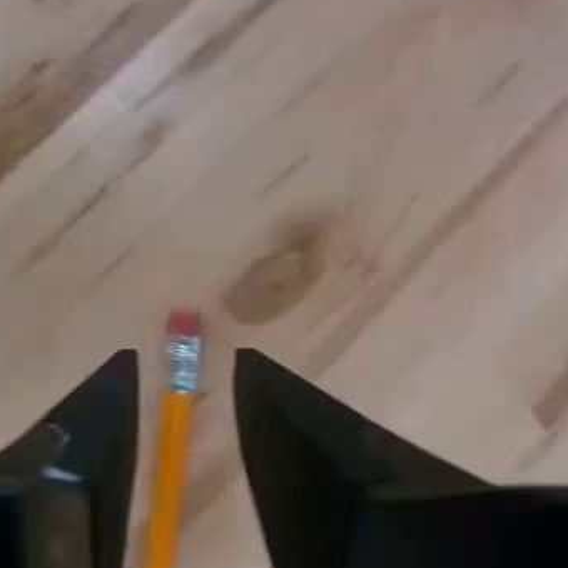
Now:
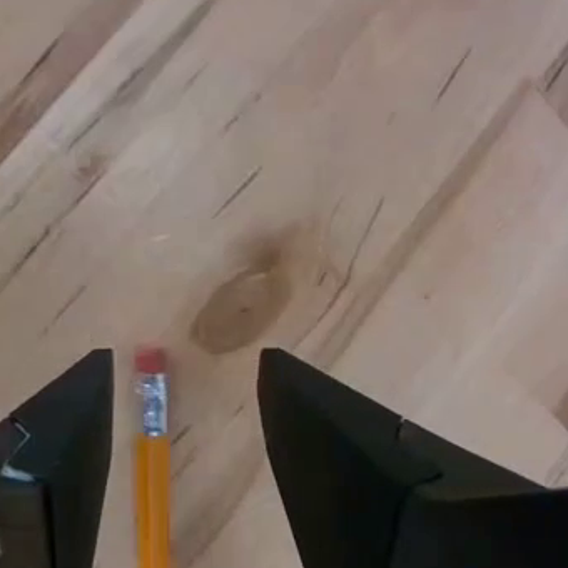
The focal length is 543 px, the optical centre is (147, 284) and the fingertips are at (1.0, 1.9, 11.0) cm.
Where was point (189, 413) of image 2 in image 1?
[214, 376]
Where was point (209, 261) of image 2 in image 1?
[250, 236]
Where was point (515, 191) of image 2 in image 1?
[536, 202]
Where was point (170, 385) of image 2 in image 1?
[202, 347]
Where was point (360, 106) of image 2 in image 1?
[411, 103]
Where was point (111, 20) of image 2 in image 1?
out of view
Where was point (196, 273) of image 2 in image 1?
[237, 246]
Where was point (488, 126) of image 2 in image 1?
[525, 137]
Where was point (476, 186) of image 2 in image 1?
[502, 194]
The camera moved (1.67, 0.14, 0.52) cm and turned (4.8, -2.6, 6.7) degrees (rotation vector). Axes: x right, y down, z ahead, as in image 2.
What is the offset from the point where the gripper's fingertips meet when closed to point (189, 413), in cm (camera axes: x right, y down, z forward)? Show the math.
Same point in image 1: (214, 376)
Lens distortion: small
Corrected for the turn = (214, 376) rotated by (-4.8, 2.6, -6.7) degrees = (254, 414)
Parallax in x = 254 - 189 = 65 px
Pixels from centre = 254 - 147 = 107 px
Depth = (focal length · move right - pixels from centre · move ahead) / parallax = (543 · 1.67 - 107 · 0.52) / 65 = (906.81 - 55.64) / 65 = 851.17 / 65 = 13.1 cm
Right of the camera = (x - centre x) · depth / focal length = (189 - 147) · 13.1 / 543 = 1.0 cm
Down from the camera = (y - centre y) · depth / focal length = (413 - 284) · 13.1 / 543 = 3.1 cm
Offset = (right, down, depth) - fingertips = (1.0, 3.1, 13.1) - (1.0, 1.9, 11.0) = (0.0, 1.2, 2.1) cm
Between the fingers? no
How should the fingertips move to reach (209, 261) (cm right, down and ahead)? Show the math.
Same point in image 1: (250, 236)
Lens distortion: small
Corrected for the turn = (250, 236) rotated by (-4.8, 2.6, -6.7) degrees = (271, 268)
Parallax in x = 271 - 209 = 62 px
Pixels from centre = 271 - 147 = 124 px
Depth = (focal length · move right - pixels from centre · move ahead) / parallax = (543 · 1.67 - 124 · 0.52) / 62 = (906.81 - 64.48) / 62 = 842.33 / 62 = 13.6 cm
Right of the camera = (x - centre x) · depth / focal length = (209 - 147) · 13.6 / 543 = 1.6 cm
Down from the camera = (y - centre y) · depth / focal length = (261 - 284) · 13.6 / 543 = -0.6 cm
Offset = (right, down, depth) - fingertips = (1.6, -0.6, 13.6) - (1.0, 1.9, 11.0) = (0.6, -2.5, 2.6) cm
Between the fingers? no
